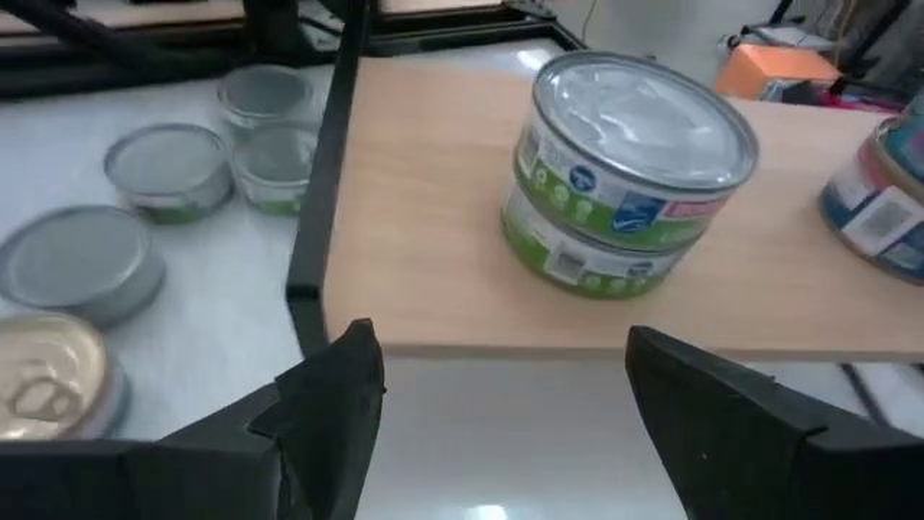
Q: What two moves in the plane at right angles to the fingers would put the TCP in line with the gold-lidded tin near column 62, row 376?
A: left by 22.8 centimetres / down by 8.8 centimetres
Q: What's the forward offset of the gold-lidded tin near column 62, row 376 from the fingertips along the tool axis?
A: about 11.3 centimetres
